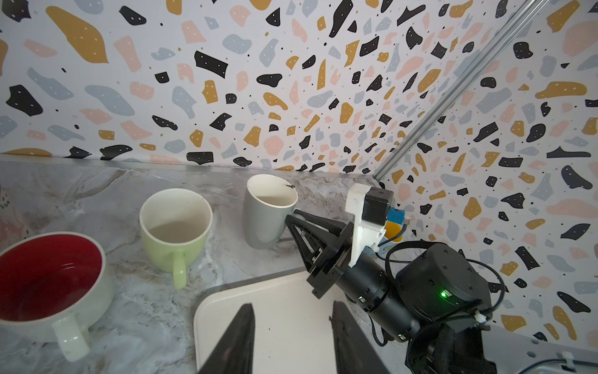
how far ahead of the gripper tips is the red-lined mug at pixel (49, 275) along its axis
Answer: About 11.5 centimetres
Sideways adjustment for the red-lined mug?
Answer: 28.6 centimetres left
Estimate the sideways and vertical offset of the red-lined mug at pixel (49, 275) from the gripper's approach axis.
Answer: 28.6 centimetres left, then 9.9 centimetres down
